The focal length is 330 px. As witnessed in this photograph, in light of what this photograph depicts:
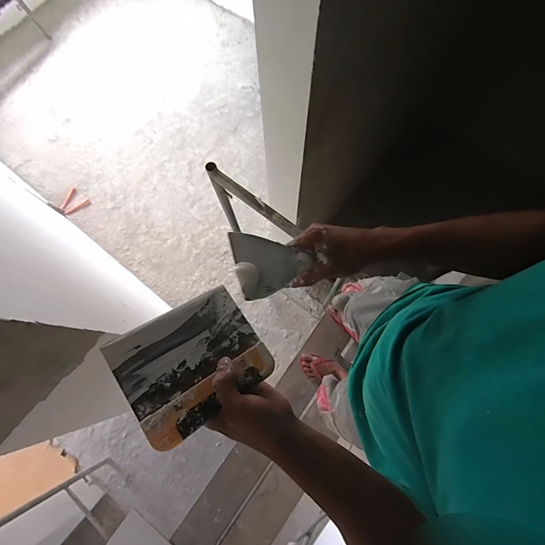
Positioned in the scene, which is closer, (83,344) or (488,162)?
(83,344)

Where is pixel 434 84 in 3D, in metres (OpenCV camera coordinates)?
(0.503, -0.584, 1.009)

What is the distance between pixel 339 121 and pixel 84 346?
113.7 centimetres

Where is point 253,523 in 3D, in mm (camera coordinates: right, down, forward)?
(-73, 986, 1281)

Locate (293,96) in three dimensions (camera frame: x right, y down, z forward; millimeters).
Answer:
(75, -619, 1143)

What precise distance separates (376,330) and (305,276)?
220mm

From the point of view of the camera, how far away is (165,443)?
0.303 m

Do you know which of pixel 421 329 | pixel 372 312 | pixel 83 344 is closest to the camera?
pixel 421 329

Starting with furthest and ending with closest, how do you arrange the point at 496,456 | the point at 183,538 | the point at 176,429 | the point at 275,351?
the point at 275,351 → the point at 183,538 → the point at 176,429 → the point at 496,456

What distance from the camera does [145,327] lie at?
348 mm

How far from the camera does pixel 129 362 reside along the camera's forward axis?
32.7 cm

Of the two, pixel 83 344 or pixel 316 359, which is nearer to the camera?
pixel 83 344

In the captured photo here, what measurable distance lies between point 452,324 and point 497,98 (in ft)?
3.287

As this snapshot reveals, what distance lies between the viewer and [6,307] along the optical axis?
61.0 centimetres

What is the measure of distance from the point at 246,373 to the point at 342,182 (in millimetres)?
1407

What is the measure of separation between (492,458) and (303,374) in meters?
1.188

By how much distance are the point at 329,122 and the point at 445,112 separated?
0.398 meters

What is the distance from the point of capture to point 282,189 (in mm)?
1673

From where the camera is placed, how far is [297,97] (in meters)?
1.144

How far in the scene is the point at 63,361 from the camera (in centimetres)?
80.2

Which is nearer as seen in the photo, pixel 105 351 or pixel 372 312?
pixel 105 351

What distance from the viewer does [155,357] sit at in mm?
337

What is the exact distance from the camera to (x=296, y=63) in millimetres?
1006
